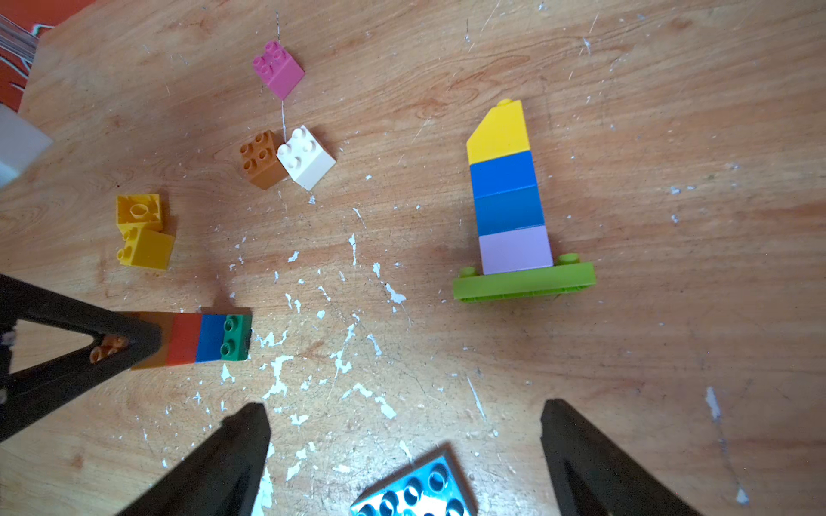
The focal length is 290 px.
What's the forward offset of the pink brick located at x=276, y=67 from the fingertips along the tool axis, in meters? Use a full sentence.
To be level with the pink brick located at x=276, y=67, the gripper must still advance 0.229 meters.

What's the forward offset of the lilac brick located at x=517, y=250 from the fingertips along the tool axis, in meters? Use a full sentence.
To be level with the lilac brick located at x=517, y=250, the gripper must still advance 0.066 meters.

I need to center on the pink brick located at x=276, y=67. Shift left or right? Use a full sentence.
The pink brick located at x=276, y=67 lies to the gripper's left.

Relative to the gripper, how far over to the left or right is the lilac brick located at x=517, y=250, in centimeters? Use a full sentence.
Relative to the jaws, the side-to-side position of the lilac brick located at x=517, y=250 is 5.5 centimeters right.

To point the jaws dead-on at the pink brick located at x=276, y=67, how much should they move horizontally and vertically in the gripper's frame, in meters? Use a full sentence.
In the gripper's frame, pointing the fingers straight at the pink brick located at x=276, y=67 calls for a shift of 0.113 meters left and 0.109 meters up.

